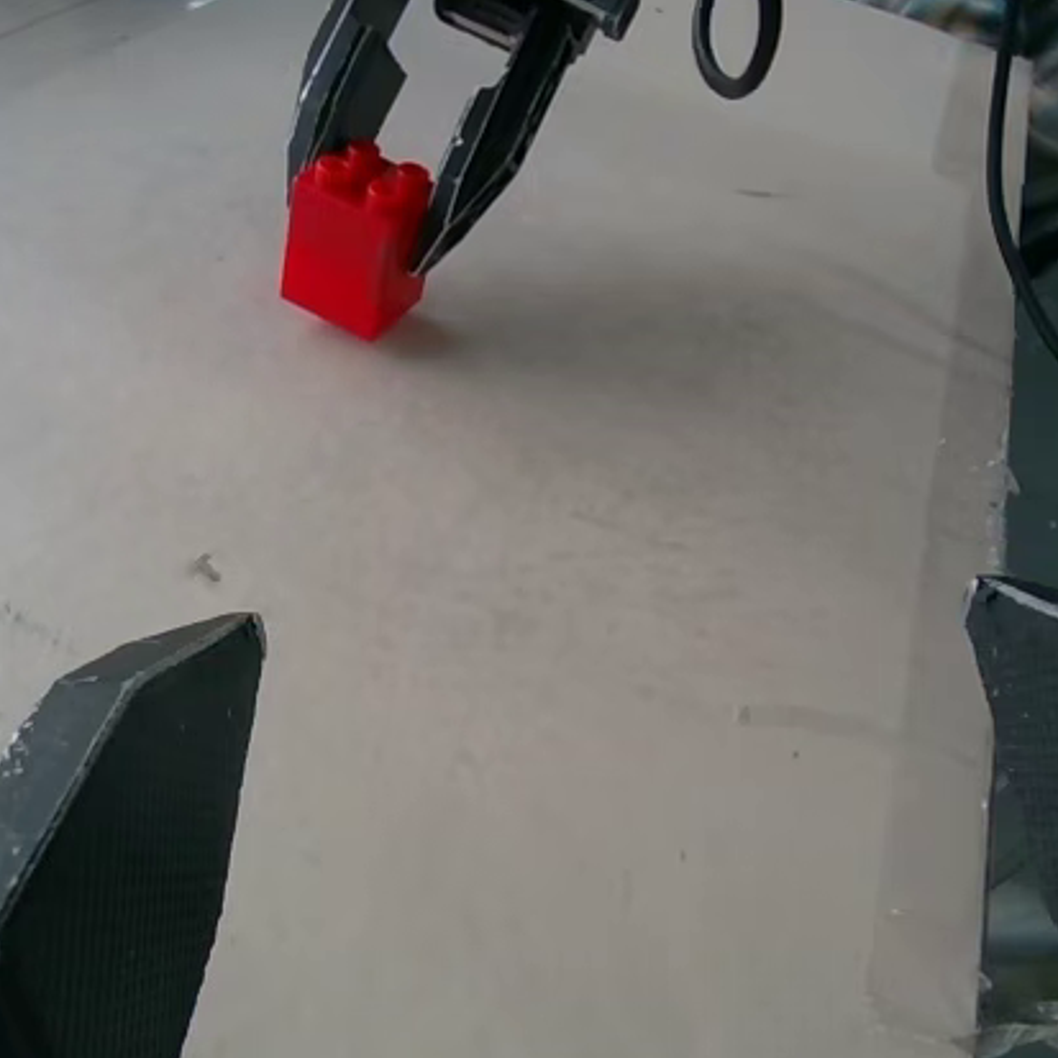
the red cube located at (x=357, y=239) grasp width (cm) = 3
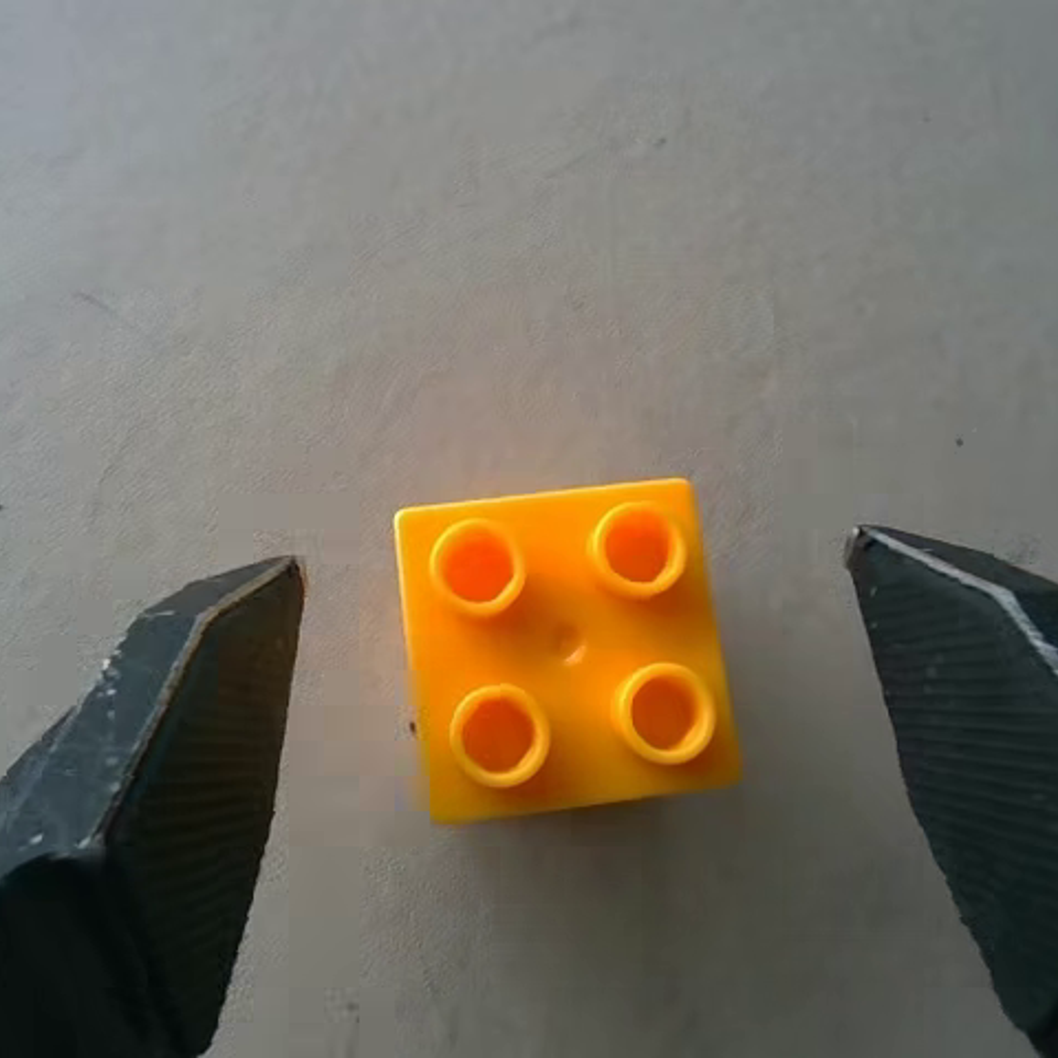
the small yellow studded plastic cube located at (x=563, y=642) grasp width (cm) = 3
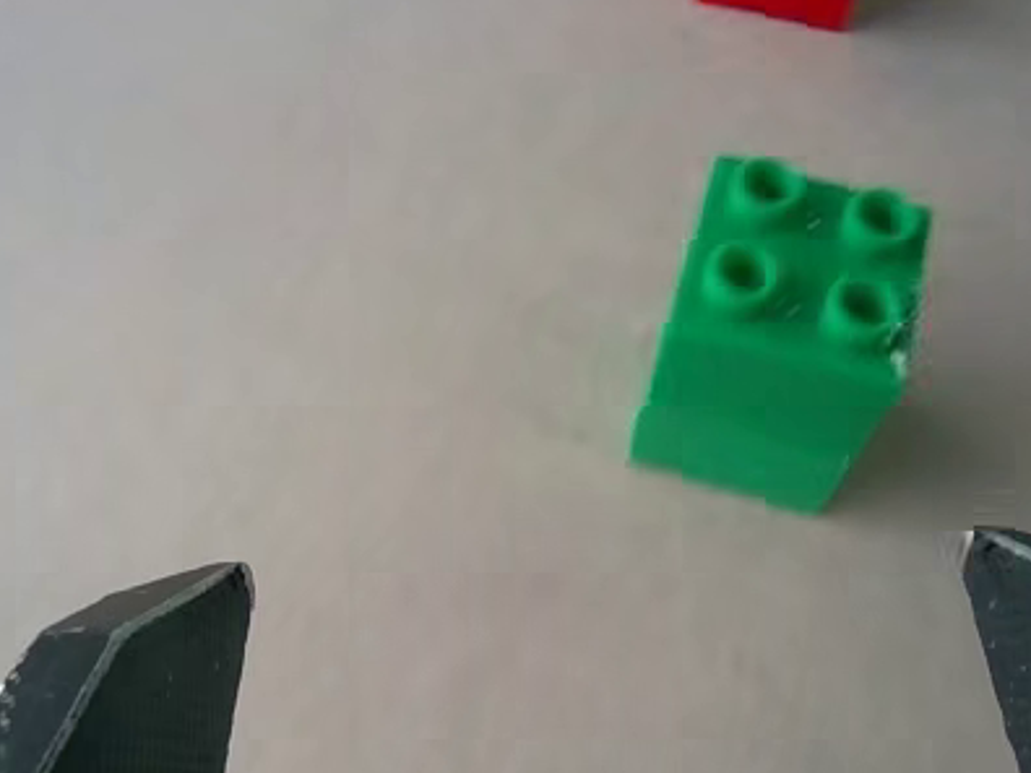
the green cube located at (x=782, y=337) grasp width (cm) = 3
